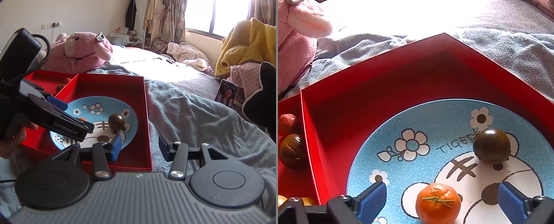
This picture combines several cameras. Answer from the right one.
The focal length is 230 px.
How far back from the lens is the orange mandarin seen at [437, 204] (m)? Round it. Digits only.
0.17
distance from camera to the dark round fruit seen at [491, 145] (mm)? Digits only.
209
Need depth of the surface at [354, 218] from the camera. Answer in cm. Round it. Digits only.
8
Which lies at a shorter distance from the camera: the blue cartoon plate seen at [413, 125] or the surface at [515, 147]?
surface at [515, 147]
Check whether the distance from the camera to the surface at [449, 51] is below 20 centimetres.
No
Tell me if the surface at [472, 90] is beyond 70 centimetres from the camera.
No
